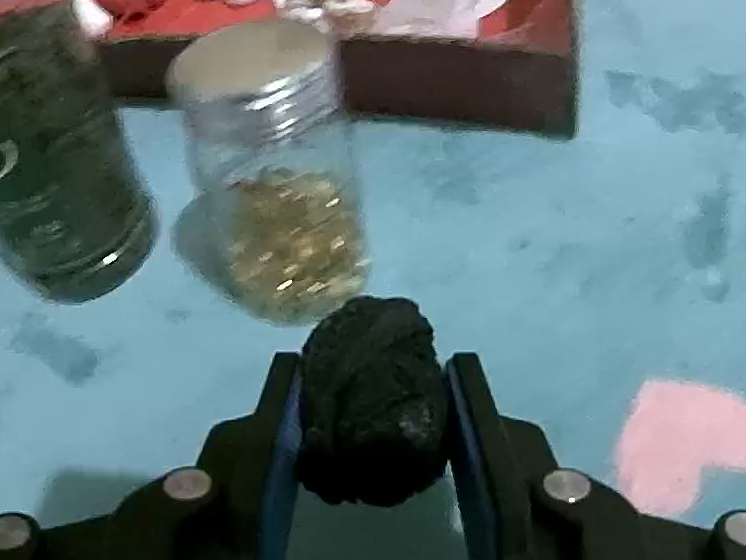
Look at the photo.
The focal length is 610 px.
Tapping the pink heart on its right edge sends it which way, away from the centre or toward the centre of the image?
toward the centre
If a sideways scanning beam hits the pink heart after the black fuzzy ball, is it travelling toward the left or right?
right
